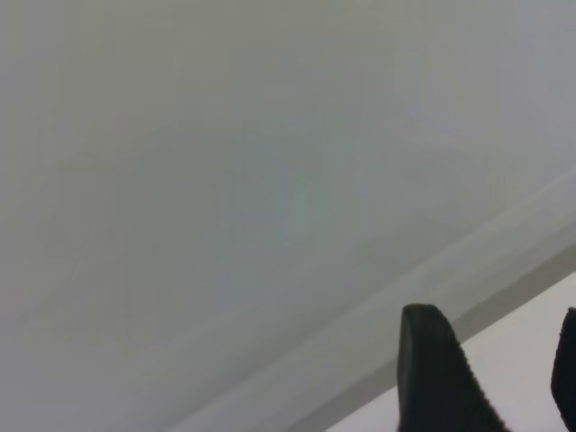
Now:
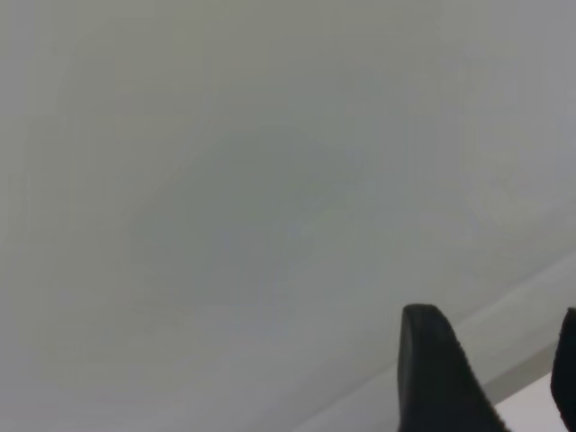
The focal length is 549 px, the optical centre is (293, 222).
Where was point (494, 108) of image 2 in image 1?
[390, 82]
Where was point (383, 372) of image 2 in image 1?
[271, 361]
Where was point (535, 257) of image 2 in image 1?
[427, 241]
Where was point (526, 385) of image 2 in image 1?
hidden
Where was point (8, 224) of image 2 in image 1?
out of view
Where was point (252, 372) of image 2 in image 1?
[122, 366]
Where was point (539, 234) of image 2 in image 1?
[431, 218]
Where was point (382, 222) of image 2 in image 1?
[271, 201]
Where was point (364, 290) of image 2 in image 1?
[251, 274]
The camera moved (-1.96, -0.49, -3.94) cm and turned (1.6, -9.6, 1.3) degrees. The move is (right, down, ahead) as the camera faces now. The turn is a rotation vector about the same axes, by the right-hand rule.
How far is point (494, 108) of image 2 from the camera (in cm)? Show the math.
Same point in image 1: (390, 82)
Lens distortion: small
Without the rotation = (390, 82) rotated by (-1.6, 9.6, -1.3) degrees = (484, 89)
Parallax in y = 89 − 108 = -19 px
Pixels from centre = 89 − 222 = -133 px
Depth = (focal length × move down − pixels from centre × move ahead) ÷ parallax = (549 × (-0.49) − (-133) × (-3.94)) ÷ (-19) = (-269.01 − 524.02) ÷ (-19) = -793.03 ÷ (-19) = 41.7 cm
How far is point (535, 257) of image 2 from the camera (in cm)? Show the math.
Same point in image 1: (427, 241)
Lens distortion: small
Without the rotation = (427, 241) rotated by (-1.6, 9.6, -1.3) degrees = (530, 254)
Parallax in x = 530 − 535 = -5 px, too small to triangulate
Depth ≈ 49.7 cm
